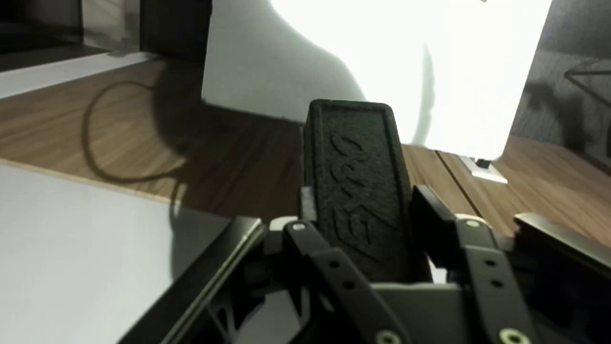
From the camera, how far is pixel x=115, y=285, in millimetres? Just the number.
326
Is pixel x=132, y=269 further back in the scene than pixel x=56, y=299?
yes
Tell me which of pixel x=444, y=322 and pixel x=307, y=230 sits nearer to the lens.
pixel x=444, y=322
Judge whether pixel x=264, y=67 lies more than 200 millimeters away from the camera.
yes
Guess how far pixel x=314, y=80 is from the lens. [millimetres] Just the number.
336
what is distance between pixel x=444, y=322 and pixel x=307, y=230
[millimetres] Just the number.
53
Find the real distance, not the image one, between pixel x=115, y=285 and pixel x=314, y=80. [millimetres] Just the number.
268
